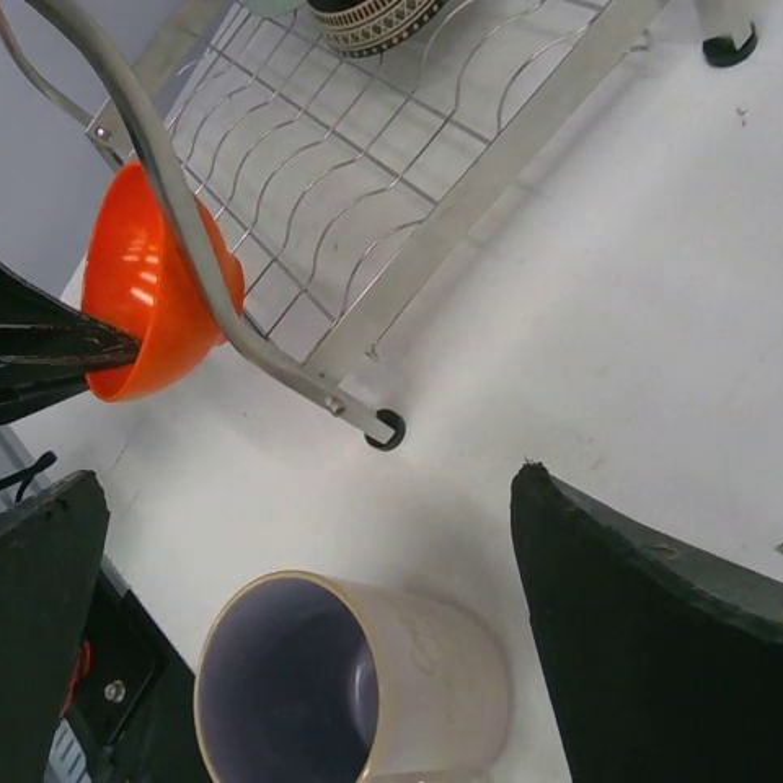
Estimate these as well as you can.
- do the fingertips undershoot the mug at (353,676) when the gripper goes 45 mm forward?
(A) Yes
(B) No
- (B) No
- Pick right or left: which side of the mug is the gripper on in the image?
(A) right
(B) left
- (B) left
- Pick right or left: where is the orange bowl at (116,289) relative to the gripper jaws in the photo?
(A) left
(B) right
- (A) left
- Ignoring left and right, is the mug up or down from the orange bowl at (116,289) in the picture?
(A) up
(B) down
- (B) down
